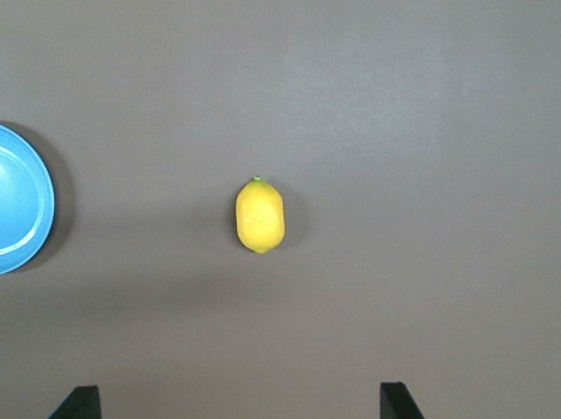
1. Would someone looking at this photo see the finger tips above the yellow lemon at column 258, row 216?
no
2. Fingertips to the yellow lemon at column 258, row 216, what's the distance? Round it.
approximately 40 cm
